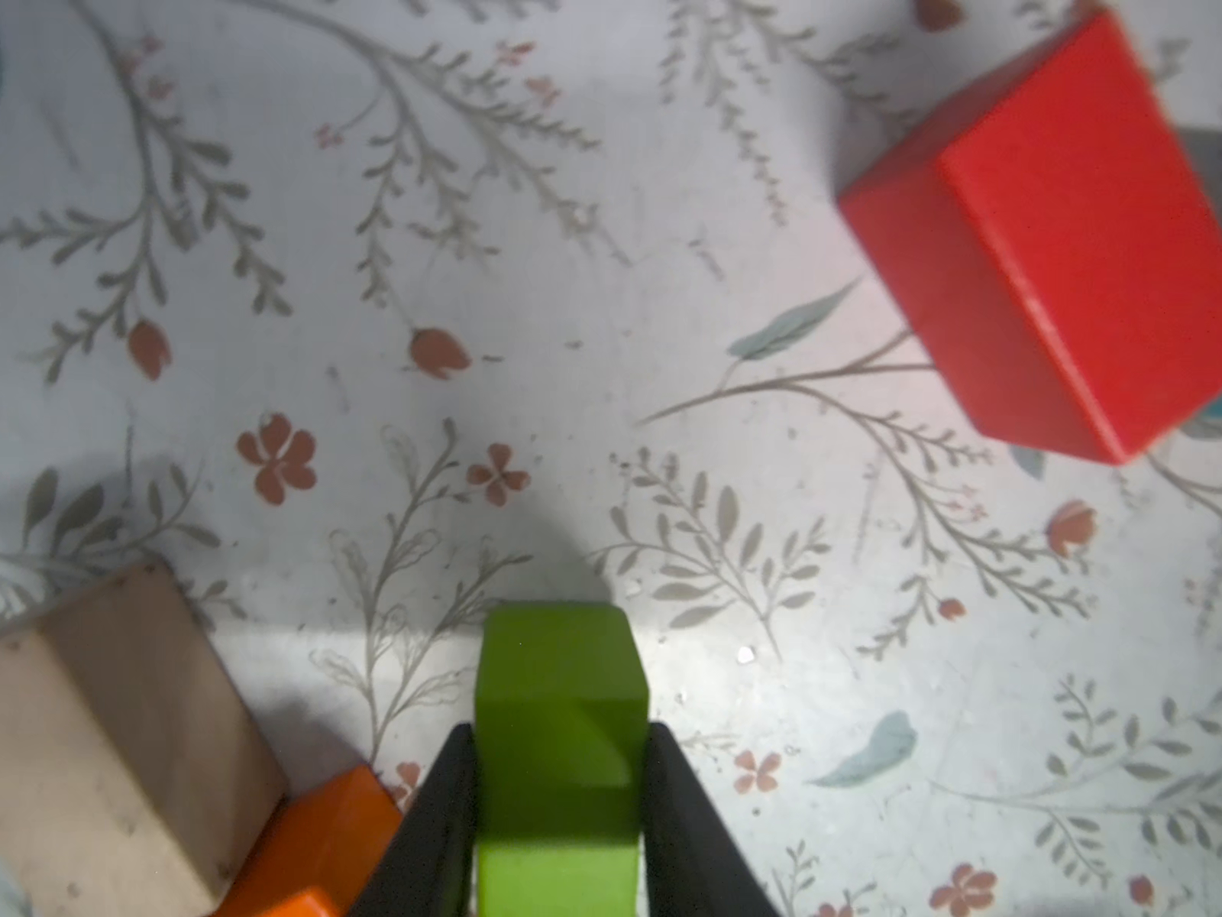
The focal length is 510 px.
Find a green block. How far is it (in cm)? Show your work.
Pixel: (559, 682)
Edge pixels: (478, 759), (642, 759)
Span in the image = 642 - 478 = 164 px
Actual span ≈ 2.8 cm
Depth = focal length * actual span / span in the image = 510 * 2.8 / 164 = 8.7 cm
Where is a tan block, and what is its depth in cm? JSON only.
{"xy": [80, 724], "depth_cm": 8.6}
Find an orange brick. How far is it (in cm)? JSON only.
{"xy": [315, 857], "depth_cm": 9.9}
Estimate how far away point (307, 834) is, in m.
0.11
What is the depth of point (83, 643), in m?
0.09
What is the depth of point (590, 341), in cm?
10.4
